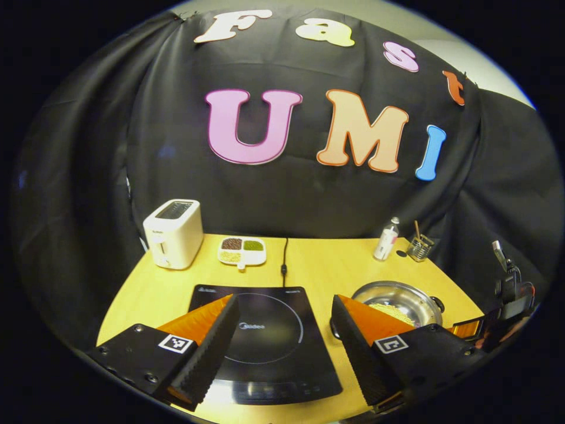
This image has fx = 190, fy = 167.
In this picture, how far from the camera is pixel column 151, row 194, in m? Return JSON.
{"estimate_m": 0.611}
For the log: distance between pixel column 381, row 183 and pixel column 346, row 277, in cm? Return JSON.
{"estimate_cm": 42.8}
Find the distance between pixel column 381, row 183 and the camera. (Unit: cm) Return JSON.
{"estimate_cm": 66.6}
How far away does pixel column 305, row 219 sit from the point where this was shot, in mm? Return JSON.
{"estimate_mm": 714}
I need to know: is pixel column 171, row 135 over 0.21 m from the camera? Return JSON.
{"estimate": true}
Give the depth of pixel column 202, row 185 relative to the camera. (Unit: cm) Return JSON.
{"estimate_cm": 62.3}
